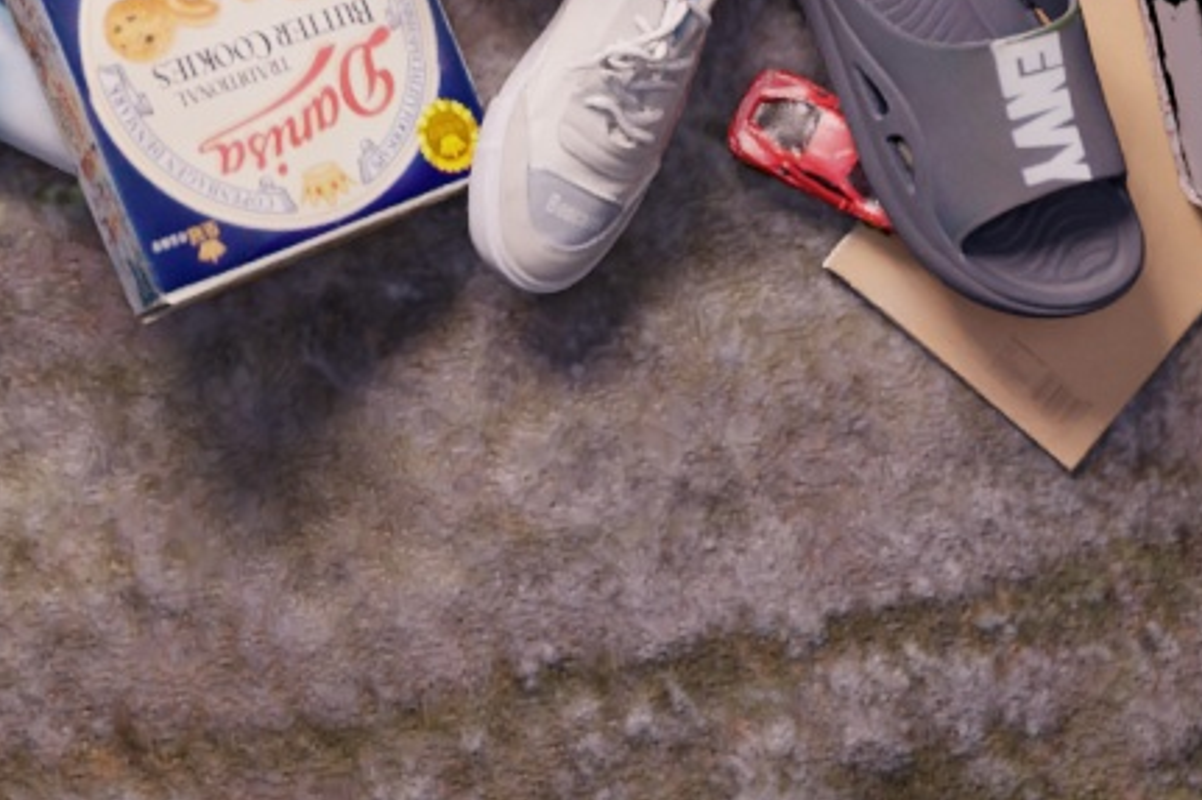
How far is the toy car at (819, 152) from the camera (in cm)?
116.6
